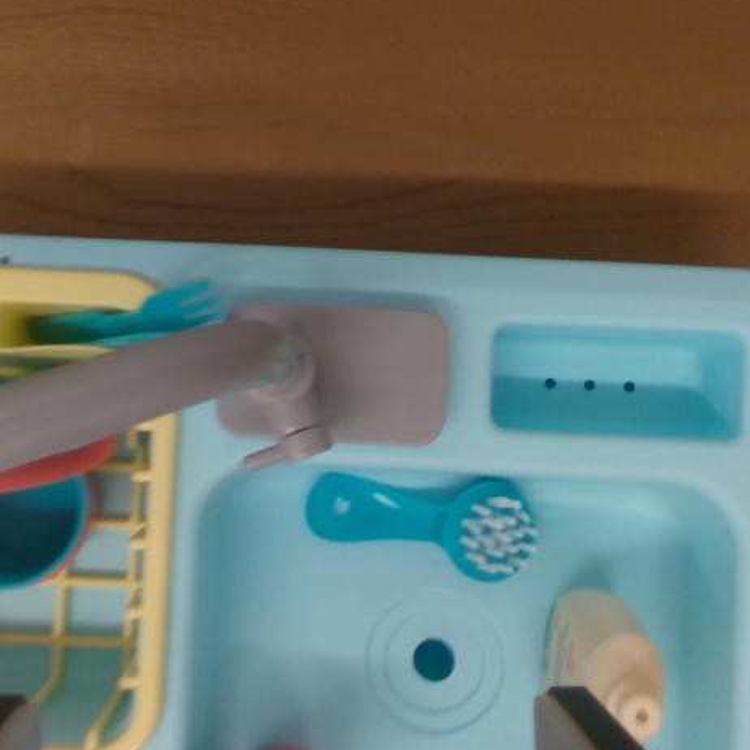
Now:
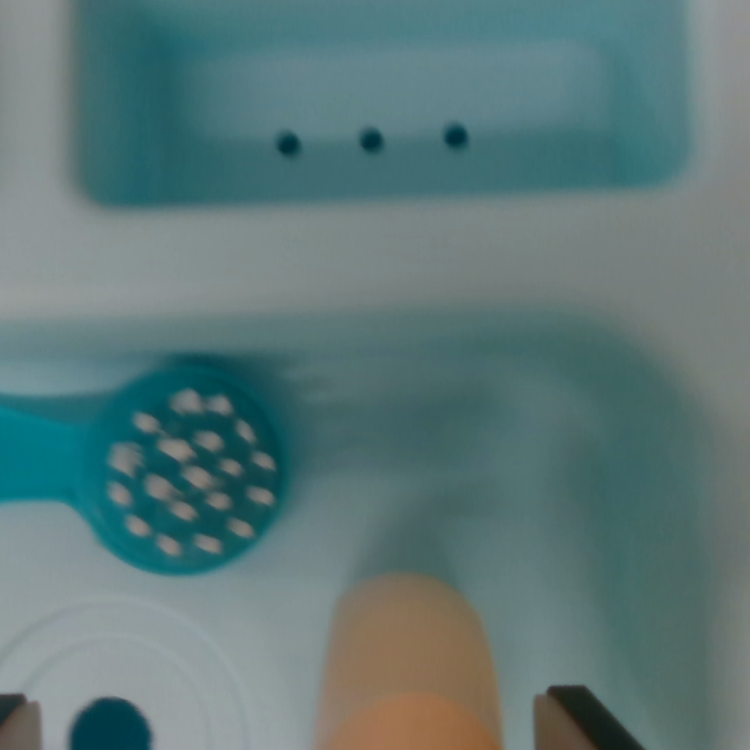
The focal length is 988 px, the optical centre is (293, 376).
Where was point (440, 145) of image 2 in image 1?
[622, 390]
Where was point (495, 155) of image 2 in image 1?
[649, 397]
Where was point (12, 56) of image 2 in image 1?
[471, 366]
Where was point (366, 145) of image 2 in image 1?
[587, 388]
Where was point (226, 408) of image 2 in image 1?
[519, 506]
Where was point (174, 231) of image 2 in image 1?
[532, 441]
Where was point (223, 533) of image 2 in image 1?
[512, 564]
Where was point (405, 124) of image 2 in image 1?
[605, 379]
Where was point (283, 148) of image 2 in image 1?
[548, 386]
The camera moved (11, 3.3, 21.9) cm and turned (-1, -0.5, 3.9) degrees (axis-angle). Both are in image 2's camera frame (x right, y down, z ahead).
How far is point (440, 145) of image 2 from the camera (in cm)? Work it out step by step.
In image 1: (622, 390)
Lens distortion: small
Without the rotation = (622, 390) rotated by (1, 0.5, -3.9) degrees = (631, 350)
Shift in y = 350 - 145 = 205 px
Pixels from centre = 350 - 376 = -26 px
Depth = (focal length × move down - pixels from centre × move ahead) / shift = (988 × 3.3 - (-26) × 21.9) / 205 = (3260.4 - (-569.4)) / 205 = 3829.8 / 205 = 18.7 cm
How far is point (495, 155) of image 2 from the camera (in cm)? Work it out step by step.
In image 1: (649, 397)
Lens distortion: small
Without the rotation = (649, 397) rotated by (1, 0.5, -3.9) degrees = (659, 355)
Shift in y = 355 - 155 = 200 px
Pixels from centre = 355 - 376 = -21 px
Depth = (focal length × move down - pixels from centre × move ahead) / shift = (988 × 3.3 - (-21) × 21.9) / 200 = (3260.4 - (-459.9)) / 200 = 3720.3 / 200 = 18.6 cm
